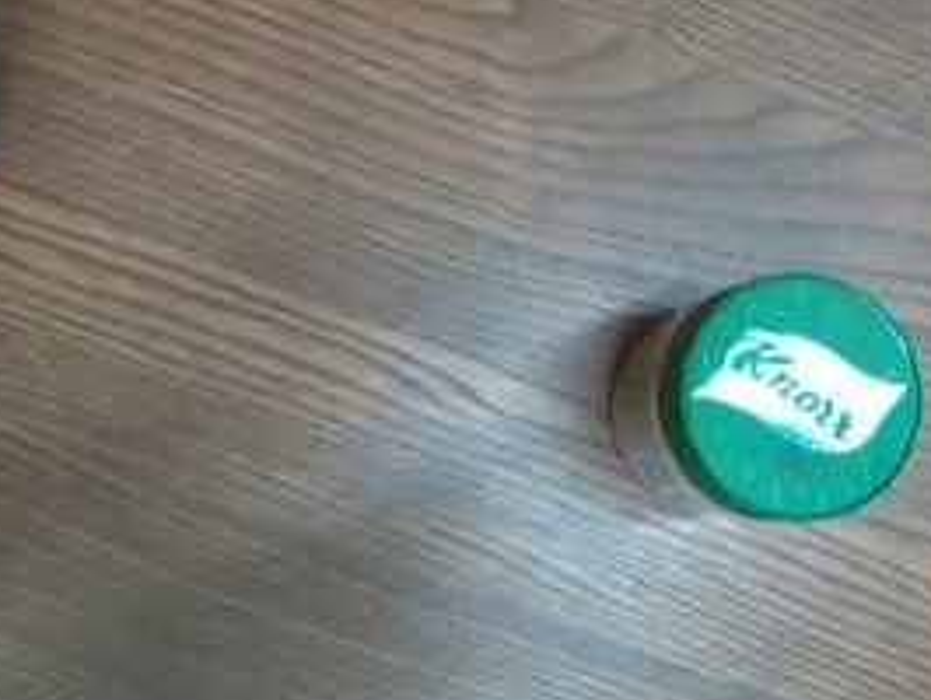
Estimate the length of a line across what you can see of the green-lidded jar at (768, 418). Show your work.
True span ≈ 6.3 cm
Endpoints: (768, 278), (768, 519)
Span in pixels = 519 - 278 = 241 px
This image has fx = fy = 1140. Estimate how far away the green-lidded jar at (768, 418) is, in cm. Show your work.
Depth = focal length * true span / span in pixels = 1140 * 6.3 / 241 = 29.8 cm
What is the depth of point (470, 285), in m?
0.375
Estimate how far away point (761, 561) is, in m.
0.378
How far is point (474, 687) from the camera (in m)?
0.366
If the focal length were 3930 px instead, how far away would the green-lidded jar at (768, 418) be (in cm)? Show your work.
Depth = focal length * true span / span in pixels = 3930 * 6.3 / 241 = 102.7 cm
